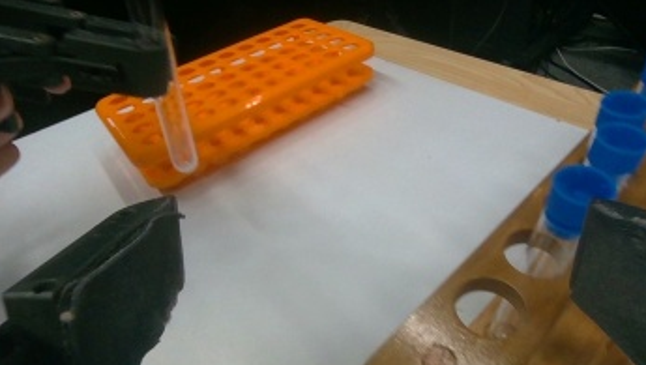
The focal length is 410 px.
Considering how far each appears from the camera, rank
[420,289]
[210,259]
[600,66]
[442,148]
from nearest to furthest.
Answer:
[420,289] < [210,259] < [442,148] < [600,66]

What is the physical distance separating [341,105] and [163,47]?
0.242 meters

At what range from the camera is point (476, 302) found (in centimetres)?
22.6

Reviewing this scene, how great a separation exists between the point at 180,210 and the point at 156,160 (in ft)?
0.142

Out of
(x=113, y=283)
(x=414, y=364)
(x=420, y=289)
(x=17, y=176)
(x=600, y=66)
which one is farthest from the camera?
(x=600, y=66)

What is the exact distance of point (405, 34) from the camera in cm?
152.8

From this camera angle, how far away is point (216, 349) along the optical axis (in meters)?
0.229

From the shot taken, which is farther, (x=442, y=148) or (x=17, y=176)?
(x=17, y=176)

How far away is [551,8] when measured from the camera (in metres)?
1.530

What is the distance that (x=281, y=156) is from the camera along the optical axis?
14.01 inches

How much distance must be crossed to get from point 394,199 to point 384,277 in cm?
6.9

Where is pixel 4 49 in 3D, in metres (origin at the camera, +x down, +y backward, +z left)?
(-0.052, -0.162, 0.124)

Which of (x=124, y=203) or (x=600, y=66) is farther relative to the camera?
(x=600, y=66)

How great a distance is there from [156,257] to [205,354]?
175mm

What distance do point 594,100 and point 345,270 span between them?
31.5 centimetres

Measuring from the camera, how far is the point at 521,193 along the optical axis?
0.283 meters

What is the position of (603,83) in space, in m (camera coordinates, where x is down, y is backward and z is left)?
(-0.367, -1.470, -1.037)

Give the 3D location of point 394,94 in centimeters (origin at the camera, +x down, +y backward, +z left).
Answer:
(-8.8, -40.8, -7.2)

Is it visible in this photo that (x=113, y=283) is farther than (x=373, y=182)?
No

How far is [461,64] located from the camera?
1.562 feet

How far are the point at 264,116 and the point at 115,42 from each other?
0.193 m

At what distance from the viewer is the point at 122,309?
0.221 feet

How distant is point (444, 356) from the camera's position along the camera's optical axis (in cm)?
12.2
